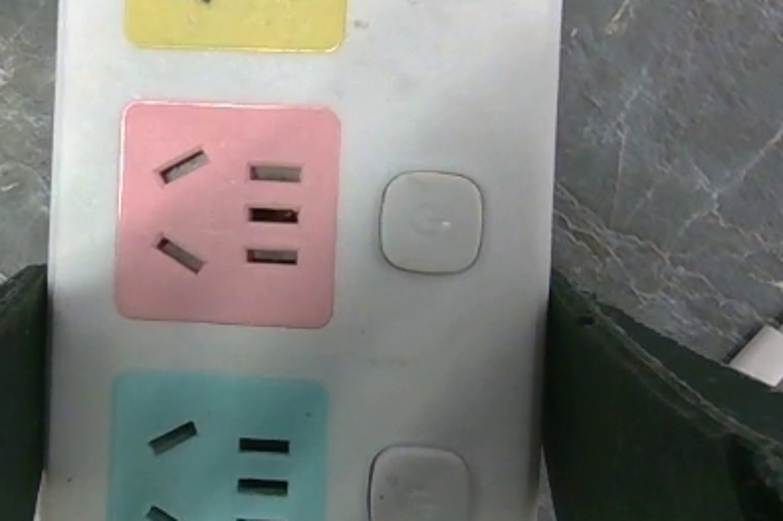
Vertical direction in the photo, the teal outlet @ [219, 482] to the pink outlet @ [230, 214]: up.
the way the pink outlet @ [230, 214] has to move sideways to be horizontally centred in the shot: right.
